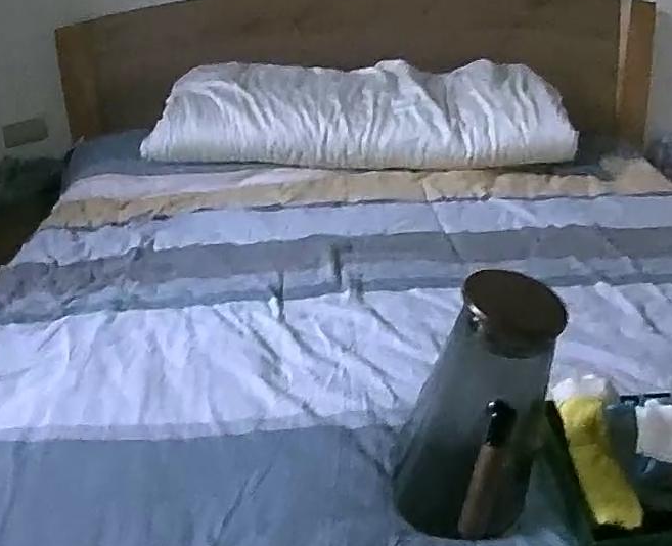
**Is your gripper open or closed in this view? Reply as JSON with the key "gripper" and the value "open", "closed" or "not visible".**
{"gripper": "not visible"}

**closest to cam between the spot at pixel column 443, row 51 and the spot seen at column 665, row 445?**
spot seen at column 665, row 445

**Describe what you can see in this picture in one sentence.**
A bed with striped bedding and a white pillow-like bundle by a wooden headboard, with a dark-lidded pitcher and a dark container of yellow, white and blue items in the foreground.

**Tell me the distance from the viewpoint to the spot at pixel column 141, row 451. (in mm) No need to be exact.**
684

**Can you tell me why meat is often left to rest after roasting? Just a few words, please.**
So it keeps more of its juices

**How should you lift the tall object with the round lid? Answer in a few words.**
By its handle, keeping it upright

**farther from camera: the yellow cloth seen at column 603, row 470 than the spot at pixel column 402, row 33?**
no

